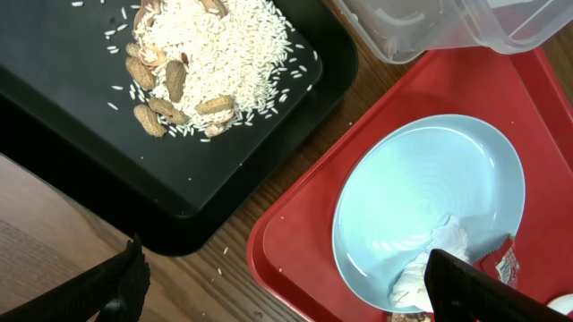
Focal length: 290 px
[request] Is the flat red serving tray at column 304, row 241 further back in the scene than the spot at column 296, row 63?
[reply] Yes
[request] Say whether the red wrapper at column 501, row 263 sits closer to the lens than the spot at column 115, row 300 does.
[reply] No
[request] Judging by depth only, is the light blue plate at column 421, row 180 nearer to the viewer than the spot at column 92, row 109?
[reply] No
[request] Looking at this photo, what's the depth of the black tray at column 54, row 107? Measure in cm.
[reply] ~19.1 cm
